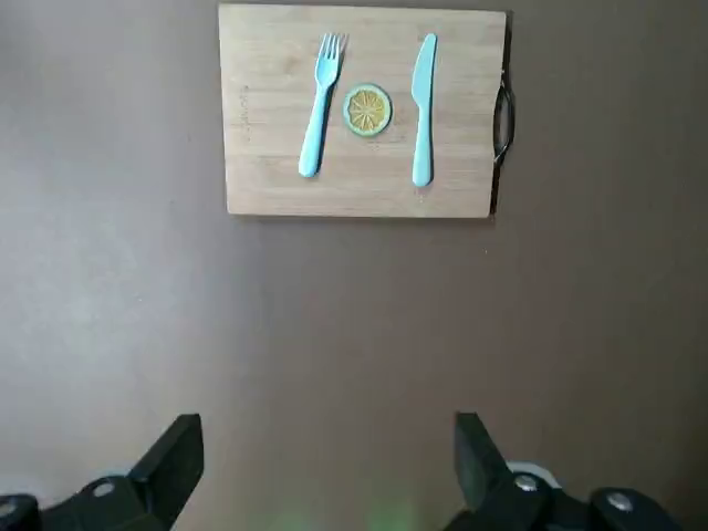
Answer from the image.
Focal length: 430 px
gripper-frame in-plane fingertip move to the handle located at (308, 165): Left by 5.2 cm, up by 13.6 cm.
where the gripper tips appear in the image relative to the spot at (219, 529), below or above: Above.
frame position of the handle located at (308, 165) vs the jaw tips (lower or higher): Higher.
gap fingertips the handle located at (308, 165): 41.9 cm.
